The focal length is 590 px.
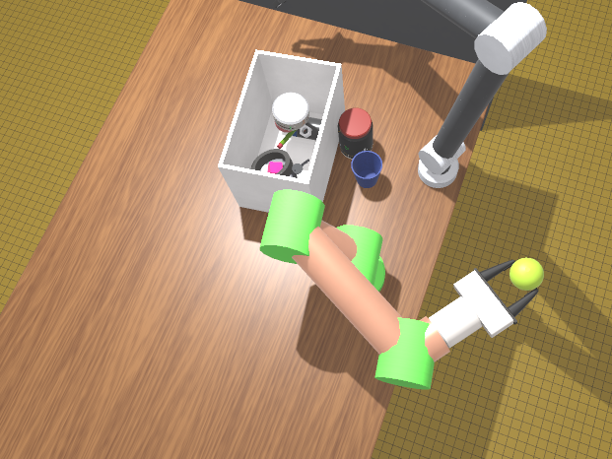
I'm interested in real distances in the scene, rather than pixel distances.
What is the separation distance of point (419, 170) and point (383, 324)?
48.4cm

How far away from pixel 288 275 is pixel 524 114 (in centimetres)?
132.5

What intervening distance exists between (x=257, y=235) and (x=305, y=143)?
0.27m

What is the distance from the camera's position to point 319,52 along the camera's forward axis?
161.5 centimetres

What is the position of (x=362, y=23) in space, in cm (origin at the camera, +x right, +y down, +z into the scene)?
(18.2, -66.6, 193.9)

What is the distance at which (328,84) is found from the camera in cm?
140.8

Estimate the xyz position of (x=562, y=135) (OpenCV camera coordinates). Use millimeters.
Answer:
(957, -352, 2195)

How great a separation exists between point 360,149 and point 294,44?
0.40 meters

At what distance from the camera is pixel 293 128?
1384 mm

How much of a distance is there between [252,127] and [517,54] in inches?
27.83

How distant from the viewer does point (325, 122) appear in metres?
1.29

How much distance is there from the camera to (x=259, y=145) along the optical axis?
4.984 ft

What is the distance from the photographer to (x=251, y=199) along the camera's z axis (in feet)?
4.63

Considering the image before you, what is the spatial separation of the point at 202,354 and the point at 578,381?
126.0 cm

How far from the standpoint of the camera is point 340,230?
1219mm

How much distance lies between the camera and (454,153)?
131.4 cm

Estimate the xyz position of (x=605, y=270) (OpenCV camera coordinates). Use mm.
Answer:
(1032, 140, 2003)

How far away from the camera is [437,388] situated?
1.93 m
